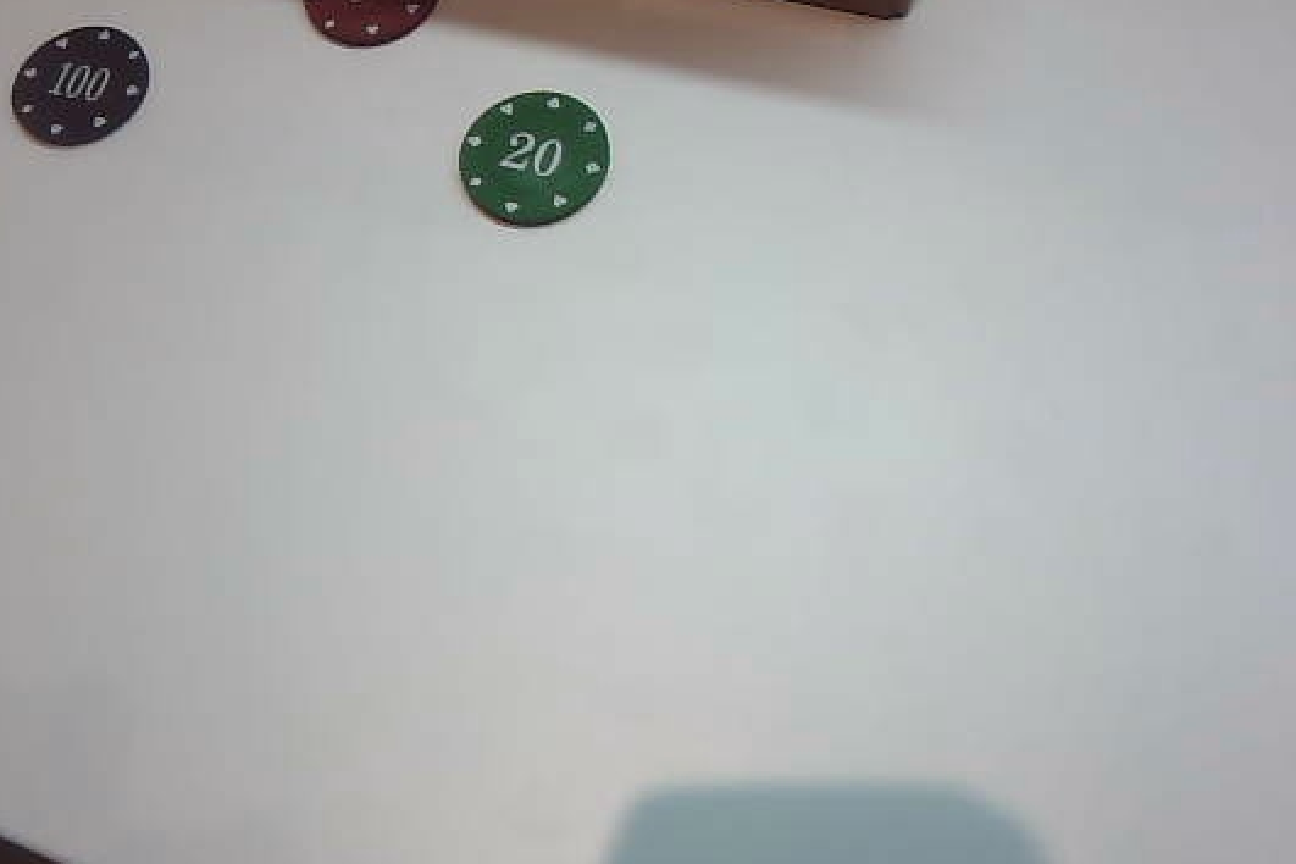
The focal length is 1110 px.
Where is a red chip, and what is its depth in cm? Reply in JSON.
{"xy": [364, 8], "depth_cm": 30.5}
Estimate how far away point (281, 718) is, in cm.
24.6
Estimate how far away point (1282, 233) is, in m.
0.259
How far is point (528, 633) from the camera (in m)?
0.247
